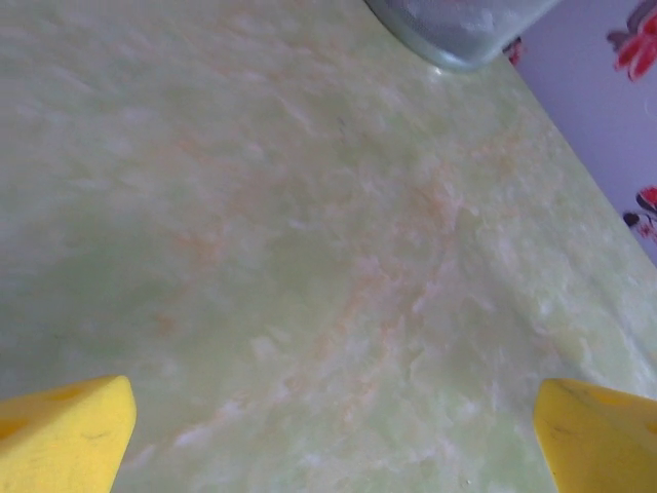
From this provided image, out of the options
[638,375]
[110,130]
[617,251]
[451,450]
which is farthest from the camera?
[617,251]

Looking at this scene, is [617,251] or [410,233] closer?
[410,233]

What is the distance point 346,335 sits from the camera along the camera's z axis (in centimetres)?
26.3

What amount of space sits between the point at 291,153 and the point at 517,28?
0.313 metres

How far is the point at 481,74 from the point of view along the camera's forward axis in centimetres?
50.5

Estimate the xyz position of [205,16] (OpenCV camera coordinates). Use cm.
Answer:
(-9.8, -18.3, 32.0)

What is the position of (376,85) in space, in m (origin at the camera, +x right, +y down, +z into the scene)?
(0.046, -0.155, 0.389)

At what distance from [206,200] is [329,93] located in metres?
0.162

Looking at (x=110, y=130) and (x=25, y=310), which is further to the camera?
(x=110, y=130)

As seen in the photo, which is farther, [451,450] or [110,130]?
[451,450]

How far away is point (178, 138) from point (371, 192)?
0.150 meters

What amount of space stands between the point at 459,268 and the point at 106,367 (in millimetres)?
265

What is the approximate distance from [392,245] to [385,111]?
0.467 ft

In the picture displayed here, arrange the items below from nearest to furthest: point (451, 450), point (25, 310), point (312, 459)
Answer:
point (25, 310) → point (312, 459) → point (451, 450)

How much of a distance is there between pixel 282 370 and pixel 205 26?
0.268m

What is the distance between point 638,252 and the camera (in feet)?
1.673

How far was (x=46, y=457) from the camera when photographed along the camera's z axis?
0.066 m

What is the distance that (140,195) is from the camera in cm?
23.6

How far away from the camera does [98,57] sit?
0.260 meters

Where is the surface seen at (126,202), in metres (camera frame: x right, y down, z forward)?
(-0.116, -0.025, 0.231)

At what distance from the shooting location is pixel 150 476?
0.606 ft

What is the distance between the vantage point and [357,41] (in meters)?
0.405

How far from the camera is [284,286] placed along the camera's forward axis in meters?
0.257
